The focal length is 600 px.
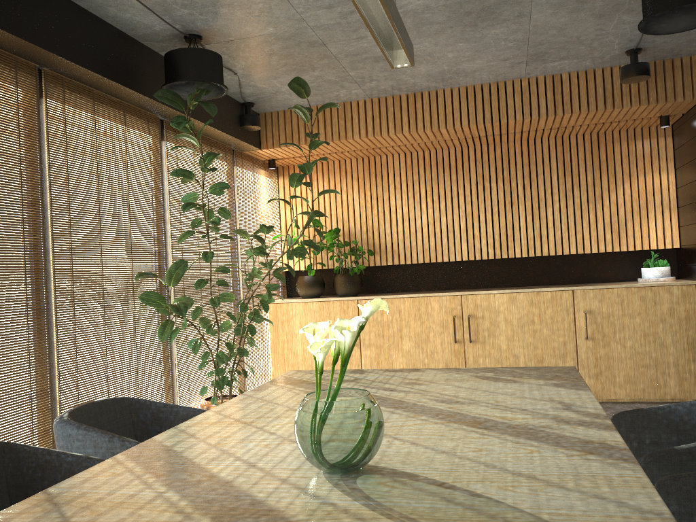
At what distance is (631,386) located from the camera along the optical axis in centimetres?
650

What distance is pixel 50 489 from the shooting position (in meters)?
1.91

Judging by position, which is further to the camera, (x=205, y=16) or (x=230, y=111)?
(x=230, y=111)

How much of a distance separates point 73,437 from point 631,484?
2453 millimetres

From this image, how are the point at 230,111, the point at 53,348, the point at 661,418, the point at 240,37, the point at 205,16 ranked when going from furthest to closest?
the point at 230,111, the point at 240,37, the point at 205,16, the point at 53,348, the point at 661,418

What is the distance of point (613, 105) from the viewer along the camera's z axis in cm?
616

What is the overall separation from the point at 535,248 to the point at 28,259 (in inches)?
225

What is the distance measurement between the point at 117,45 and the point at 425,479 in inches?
159

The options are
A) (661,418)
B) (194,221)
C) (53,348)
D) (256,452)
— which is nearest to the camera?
(256,452)

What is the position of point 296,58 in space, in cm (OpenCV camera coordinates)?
(-46, -180, 535)

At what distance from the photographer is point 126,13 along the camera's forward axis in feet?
14.1

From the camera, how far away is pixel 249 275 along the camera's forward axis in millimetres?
6093

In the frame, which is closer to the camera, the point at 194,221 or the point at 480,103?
the point at 194,221

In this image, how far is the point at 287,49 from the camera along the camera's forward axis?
5.15m

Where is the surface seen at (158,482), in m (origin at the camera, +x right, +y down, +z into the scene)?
(-0.61, 0.71, 1.93)

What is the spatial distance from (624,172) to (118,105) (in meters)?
5.57

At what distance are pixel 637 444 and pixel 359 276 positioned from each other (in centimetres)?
497

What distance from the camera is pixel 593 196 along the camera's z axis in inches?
283

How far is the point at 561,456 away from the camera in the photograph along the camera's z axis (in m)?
1.96

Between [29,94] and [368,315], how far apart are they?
3170 millimetres

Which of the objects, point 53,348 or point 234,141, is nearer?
point 53,348

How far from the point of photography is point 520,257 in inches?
299

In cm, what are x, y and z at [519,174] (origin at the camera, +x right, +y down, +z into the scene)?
(211, -106, 740)
